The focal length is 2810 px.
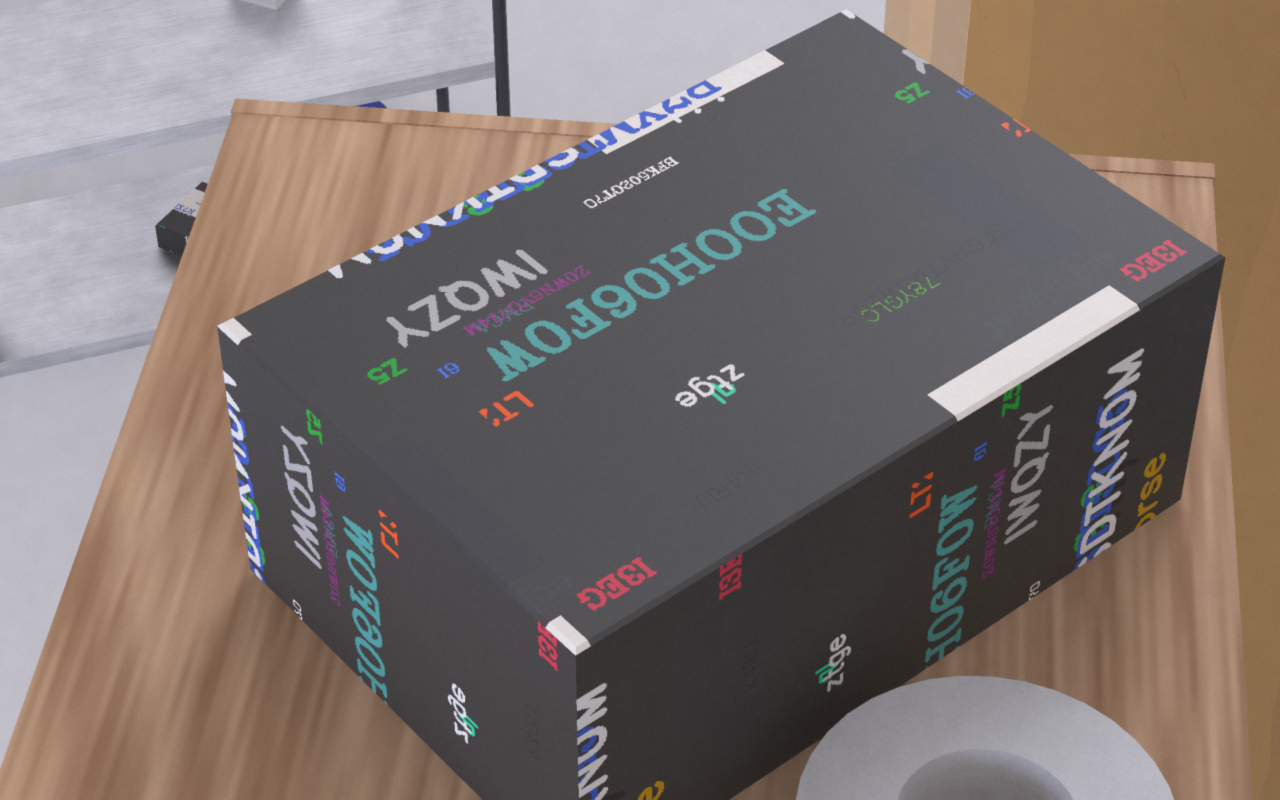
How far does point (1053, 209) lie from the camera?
20.98 inches

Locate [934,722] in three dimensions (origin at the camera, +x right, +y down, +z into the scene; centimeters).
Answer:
(5.2, 5.7, 50.0)

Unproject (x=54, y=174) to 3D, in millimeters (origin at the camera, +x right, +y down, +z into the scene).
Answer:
(-527, -203, 2530)

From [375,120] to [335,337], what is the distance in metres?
0.163

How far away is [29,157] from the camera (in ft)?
7.210

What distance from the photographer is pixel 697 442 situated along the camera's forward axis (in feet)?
1.595

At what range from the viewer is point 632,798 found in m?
0.488

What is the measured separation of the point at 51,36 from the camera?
231.4cm

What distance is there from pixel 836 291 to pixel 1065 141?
2.593ft

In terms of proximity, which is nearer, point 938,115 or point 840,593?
point 840,593

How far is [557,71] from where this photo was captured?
264.4 centimetres

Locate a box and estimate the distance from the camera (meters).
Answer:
(717,421), 0.490 meters

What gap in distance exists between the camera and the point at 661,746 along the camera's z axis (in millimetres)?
484

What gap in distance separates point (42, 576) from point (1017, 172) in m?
1.719

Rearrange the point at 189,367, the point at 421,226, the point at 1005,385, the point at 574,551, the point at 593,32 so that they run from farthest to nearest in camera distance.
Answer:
1. the point at 593,32
2. the point at 189,367
3. the point at 421,226
4. the point at 1005,385
5. the point at 574,551

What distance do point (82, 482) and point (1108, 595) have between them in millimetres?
1775

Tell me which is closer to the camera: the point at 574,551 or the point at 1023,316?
the point at 574,551

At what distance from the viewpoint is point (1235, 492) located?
1.430 m
